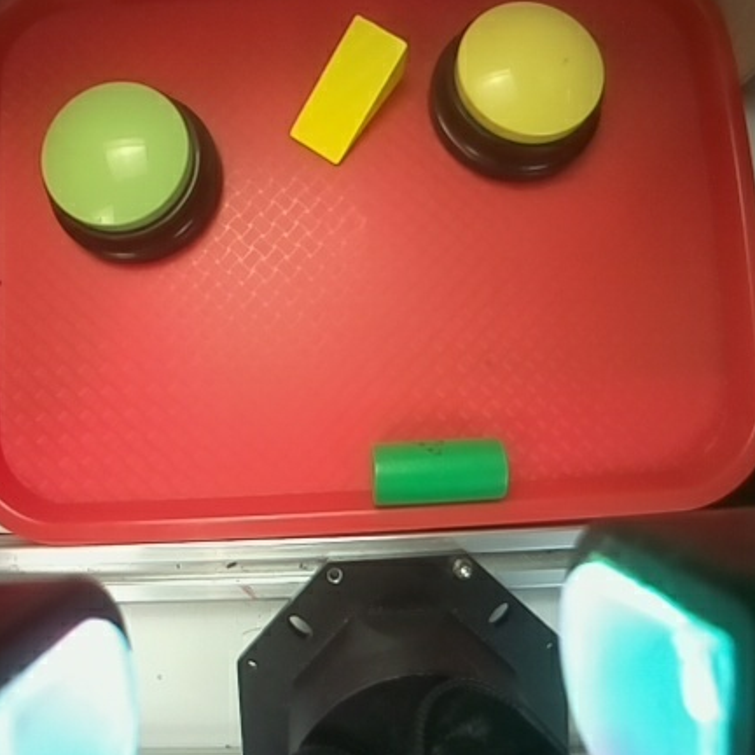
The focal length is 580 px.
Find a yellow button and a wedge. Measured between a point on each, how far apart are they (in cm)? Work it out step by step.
Yellow button: pixel (528, 72), depth ≈ 25.6 cm
Wedge: pixel (350, 90), depth ≈ 27.9 cm
Gap in the image plane ≈ 8.2 cm
Depth gap = 27.9 − 25.6 = 2.3 cm
Straight-line distance = √(gap in the image plane² + depth gap²) = √(8.2² + 2.3²) = 8.5 cm
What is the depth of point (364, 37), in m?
0.27
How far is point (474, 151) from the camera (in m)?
0.28
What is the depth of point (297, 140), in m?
0.29
